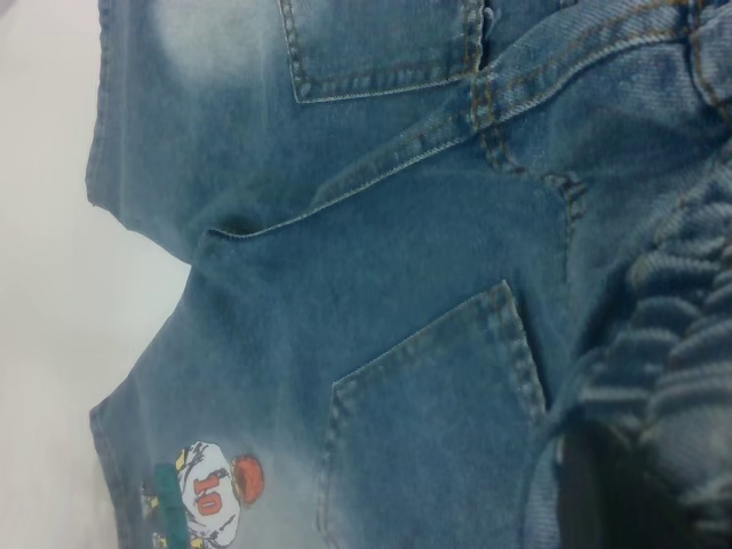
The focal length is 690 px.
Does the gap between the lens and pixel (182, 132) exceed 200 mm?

Yep.

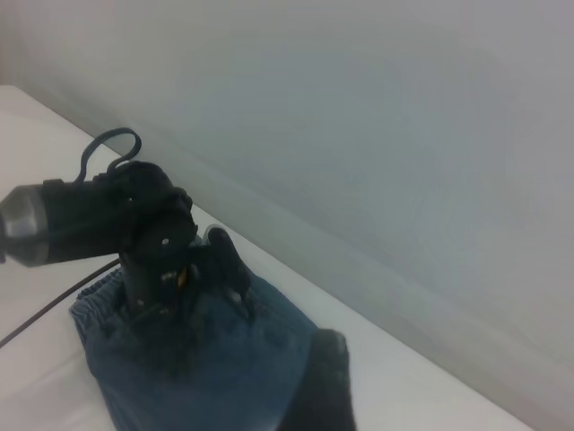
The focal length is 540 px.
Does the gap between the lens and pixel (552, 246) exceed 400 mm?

Yep.

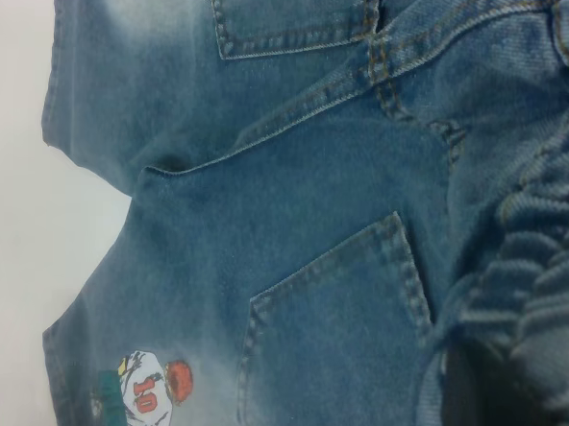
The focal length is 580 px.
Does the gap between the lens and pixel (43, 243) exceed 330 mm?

Yep.

